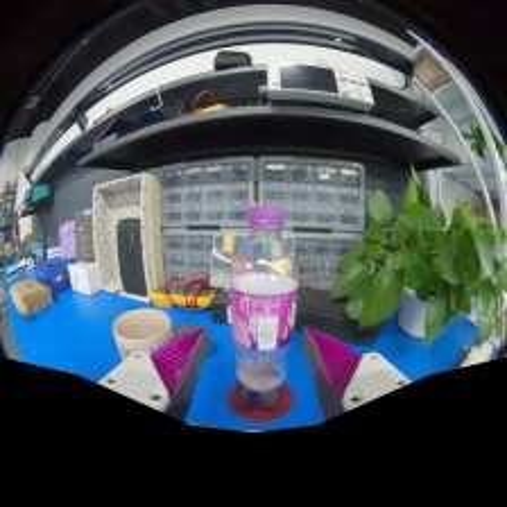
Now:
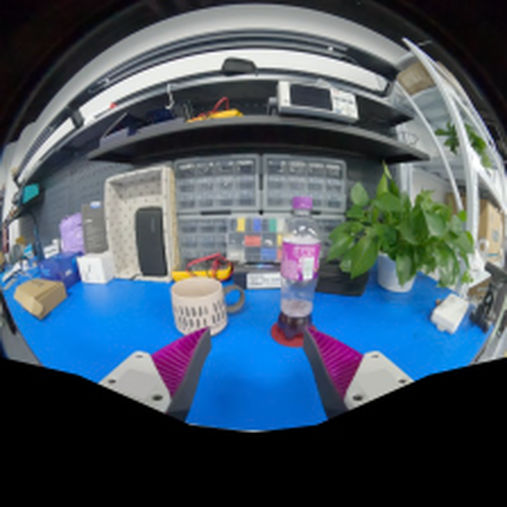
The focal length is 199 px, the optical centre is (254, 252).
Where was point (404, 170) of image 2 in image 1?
[432, 179]
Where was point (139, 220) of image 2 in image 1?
[120, 232]
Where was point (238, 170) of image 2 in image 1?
[230, 177]
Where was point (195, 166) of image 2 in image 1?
[182, 172]
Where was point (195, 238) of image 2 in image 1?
[181, 256]
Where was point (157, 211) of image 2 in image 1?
[136, 224]
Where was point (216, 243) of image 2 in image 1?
[203, 263]
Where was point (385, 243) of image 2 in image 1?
[414, 279]
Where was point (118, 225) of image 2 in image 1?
[107, 235]
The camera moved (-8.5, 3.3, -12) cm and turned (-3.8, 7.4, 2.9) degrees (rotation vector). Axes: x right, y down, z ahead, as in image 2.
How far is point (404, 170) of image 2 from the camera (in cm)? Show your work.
Match in image 1: (432, 179)
Lens distortion: too large to triangulate
Depth: about 67.0 cm
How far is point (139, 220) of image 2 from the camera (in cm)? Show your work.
Match in image 1: (120, 232)
Lens distortion: too large to triangulate
Depth: about 52.0 cm
